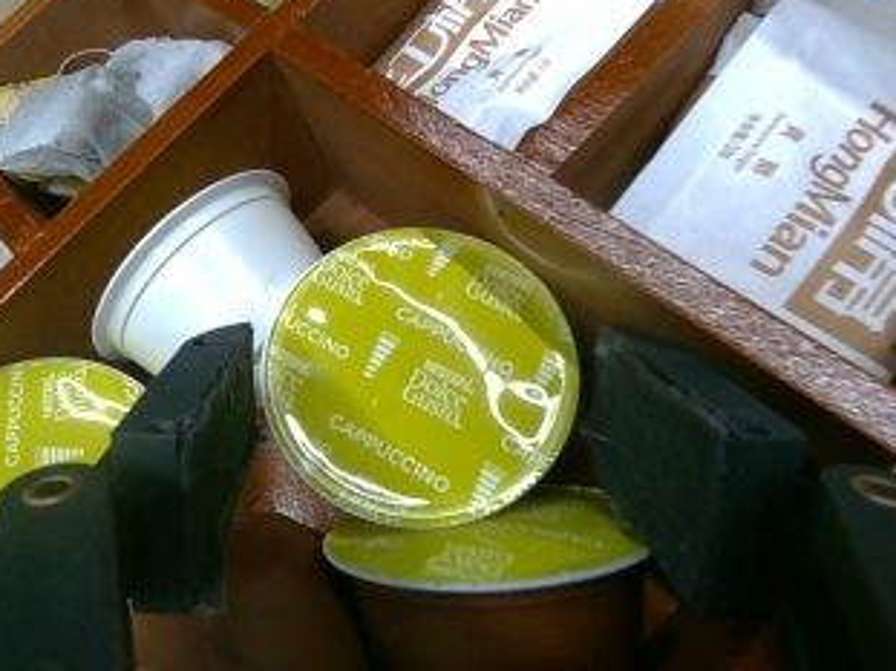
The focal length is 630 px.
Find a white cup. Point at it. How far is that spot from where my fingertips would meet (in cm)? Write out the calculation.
Where the fingertips would meet: pixel (417, 361), depth ≈ 11.2 cm
White cup: pixel (208, 275), depth ≈ 11.3 cm
Forward = object depth - fingertip depth = 11.3 - 11.2 = 0.1 cm
Right of the fingertips ≈ -3.7 cm
Down from the fingertips ≈ -1.5 cm
Total distance = √(forward² + right² + down²) = √(0.1² + (-3.7)² + (-1.5)²) = 4.0 cm
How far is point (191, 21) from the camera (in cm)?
14.3
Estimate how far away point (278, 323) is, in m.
0.11
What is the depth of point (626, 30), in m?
0.12
